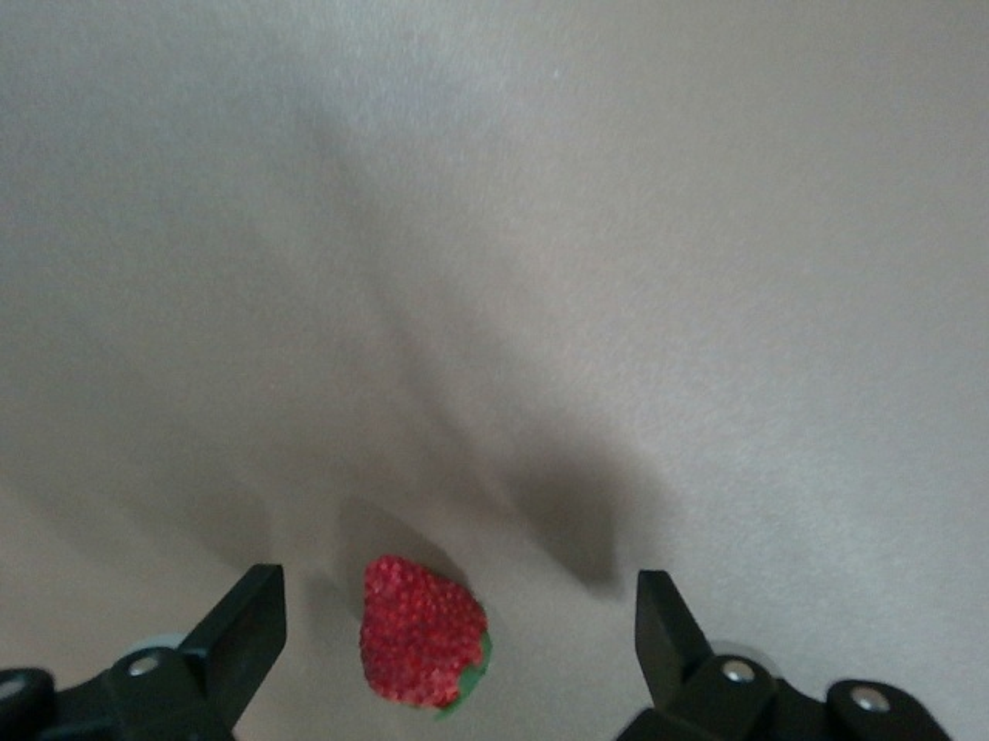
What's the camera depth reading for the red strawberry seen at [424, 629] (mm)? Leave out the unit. 143
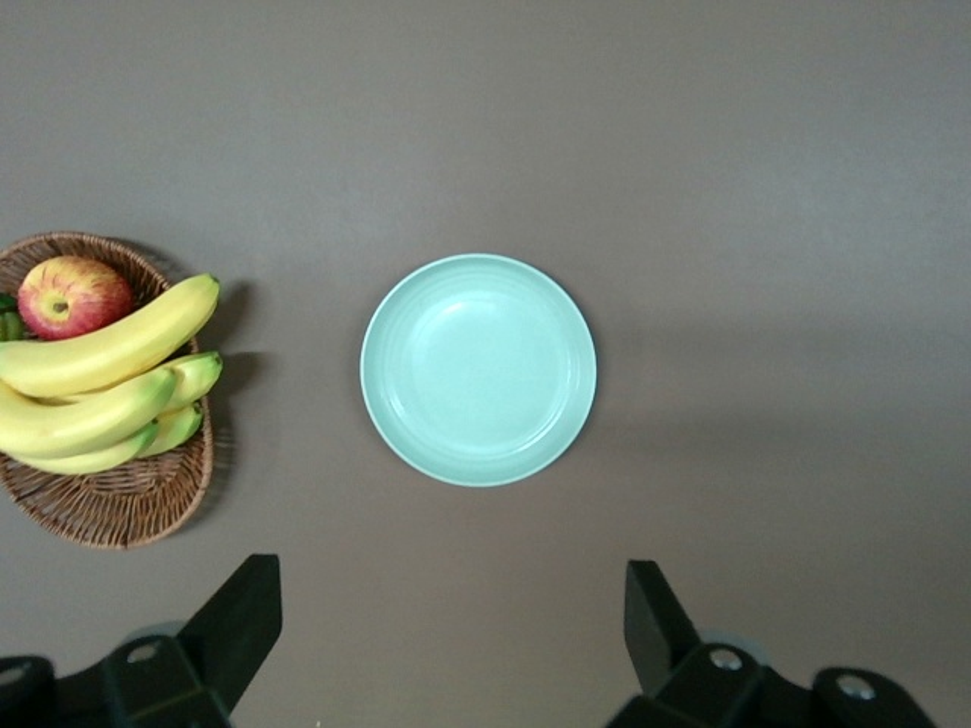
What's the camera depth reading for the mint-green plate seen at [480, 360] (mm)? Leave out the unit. 516
